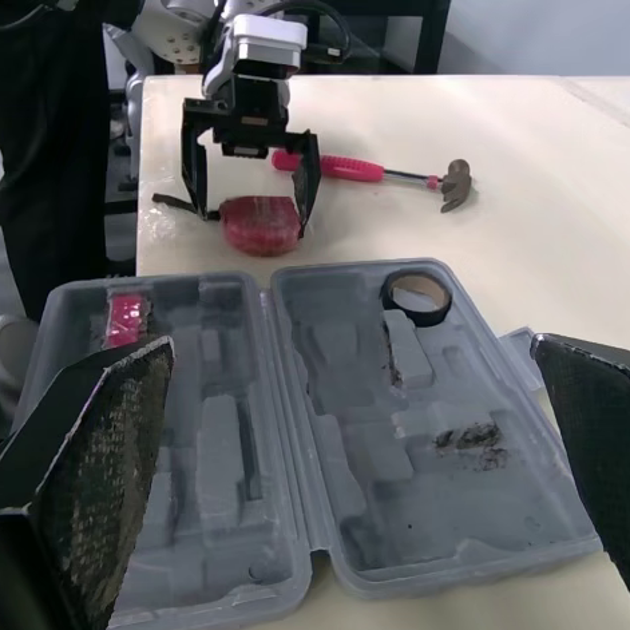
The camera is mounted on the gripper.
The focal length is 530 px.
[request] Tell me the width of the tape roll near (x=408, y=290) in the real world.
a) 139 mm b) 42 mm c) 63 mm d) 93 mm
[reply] b) 42 mm
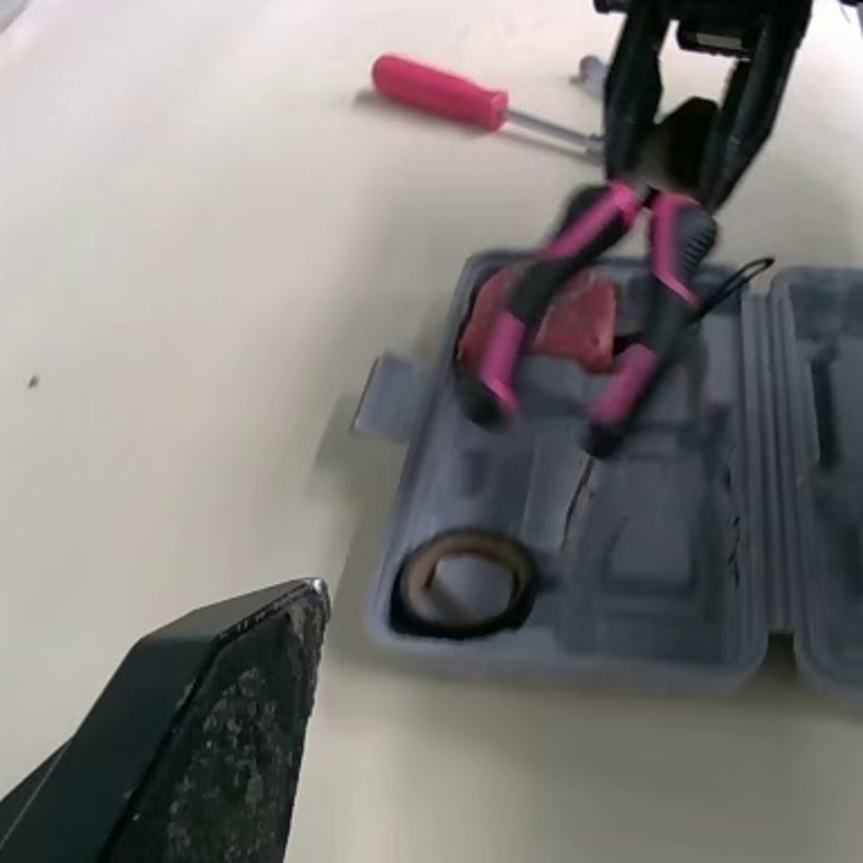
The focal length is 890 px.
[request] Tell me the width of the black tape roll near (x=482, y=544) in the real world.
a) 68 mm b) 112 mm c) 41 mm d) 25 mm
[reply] c) 41 mm
